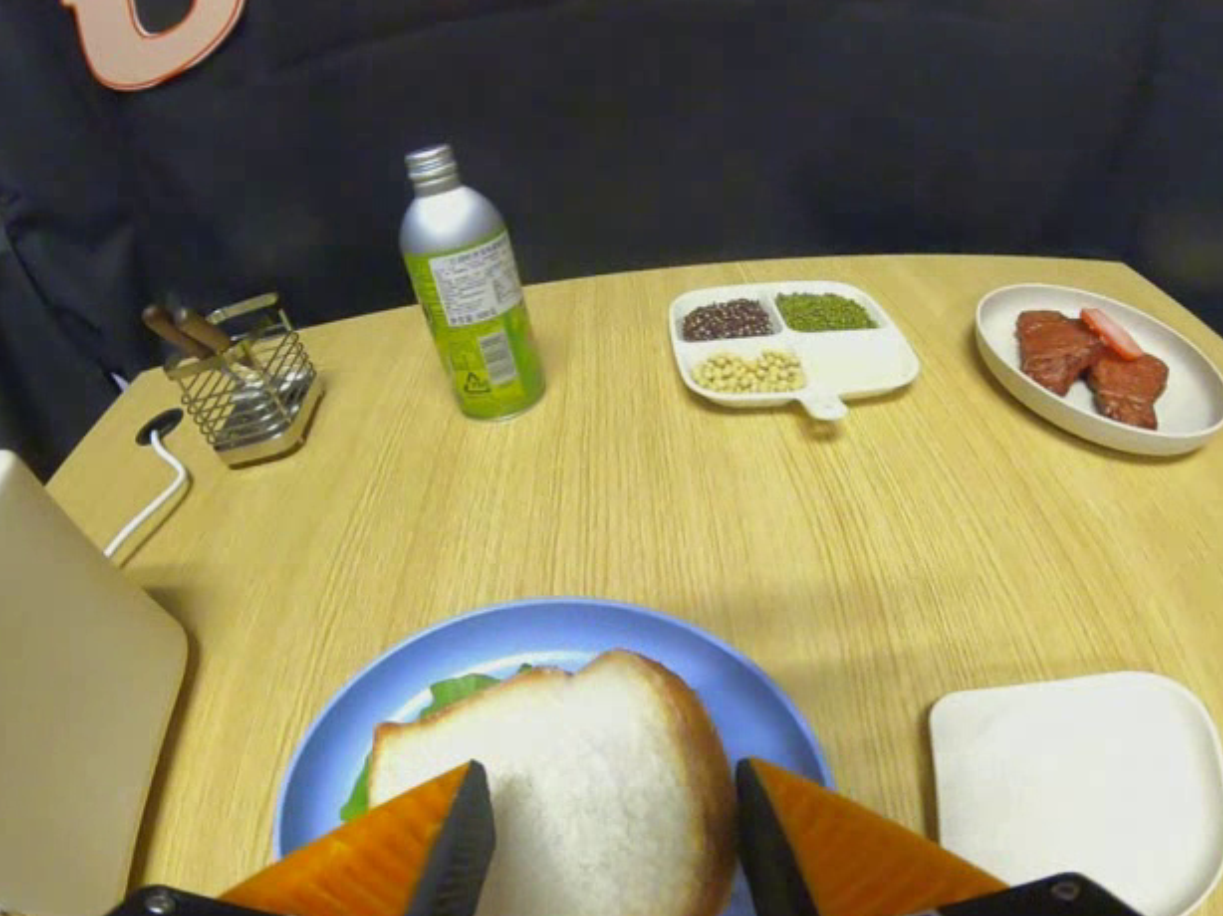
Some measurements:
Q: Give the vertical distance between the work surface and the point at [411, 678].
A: about 24 millimetres
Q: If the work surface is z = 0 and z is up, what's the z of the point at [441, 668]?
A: about 21 millimetres
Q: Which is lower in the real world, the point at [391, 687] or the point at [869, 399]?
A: the point at [869, 399]
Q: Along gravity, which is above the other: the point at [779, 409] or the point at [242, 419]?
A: the point at [242, 419]
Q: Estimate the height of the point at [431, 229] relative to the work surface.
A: about 151 millimetres
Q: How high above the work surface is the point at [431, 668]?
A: about 23 millimetres
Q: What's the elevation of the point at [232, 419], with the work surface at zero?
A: about 41 millimetres
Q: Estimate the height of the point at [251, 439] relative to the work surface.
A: about 23 millimetres
